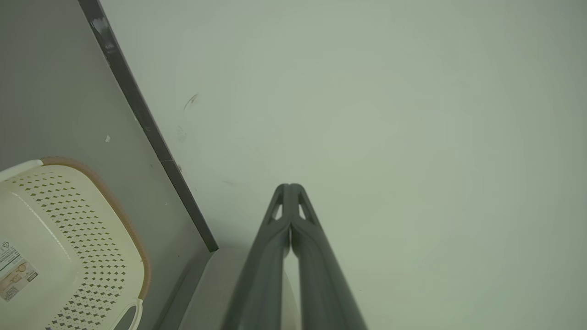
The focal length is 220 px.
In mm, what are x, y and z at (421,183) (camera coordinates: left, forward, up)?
(-330, 582, -20)

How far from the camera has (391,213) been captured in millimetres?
657

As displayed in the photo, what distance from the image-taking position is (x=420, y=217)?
0.648m

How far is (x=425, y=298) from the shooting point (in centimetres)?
87.8

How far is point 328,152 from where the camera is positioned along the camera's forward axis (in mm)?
574

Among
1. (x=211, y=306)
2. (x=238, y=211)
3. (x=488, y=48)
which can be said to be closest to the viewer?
(x=488, y=48)

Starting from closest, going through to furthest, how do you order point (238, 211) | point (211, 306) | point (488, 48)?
point (488, 48)
point (211, 306)
point (238, 211)

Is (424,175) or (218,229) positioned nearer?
(424,175)

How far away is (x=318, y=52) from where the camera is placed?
0.447 m

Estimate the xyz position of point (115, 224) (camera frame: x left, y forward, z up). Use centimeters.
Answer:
(30.9, 36.9, -8.4)

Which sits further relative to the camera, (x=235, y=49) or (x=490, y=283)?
(x=490, y=283)

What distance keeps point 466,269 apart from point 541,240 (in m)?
0.233

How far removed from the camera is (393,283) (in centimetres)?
84.8

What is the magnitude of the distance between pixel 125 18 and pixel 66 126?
25.8 cm

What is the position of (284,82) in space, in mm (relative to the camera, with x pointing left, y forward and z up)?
(24, 488, 205)

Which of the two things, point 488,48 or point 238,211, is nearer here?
point 488,48

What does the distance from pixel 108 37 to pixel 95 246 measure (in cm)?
44.9

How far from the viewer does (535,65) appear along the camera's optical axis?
39.3 cm

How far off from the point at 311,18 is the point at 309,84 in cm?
12.3

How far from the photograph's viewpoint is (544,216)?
577mm

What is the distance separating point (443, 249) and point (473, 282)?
0.800 feet

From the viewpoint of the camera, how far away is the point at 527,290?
77.5 centimetres

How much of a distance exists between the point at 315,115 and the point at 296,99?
0.193ft
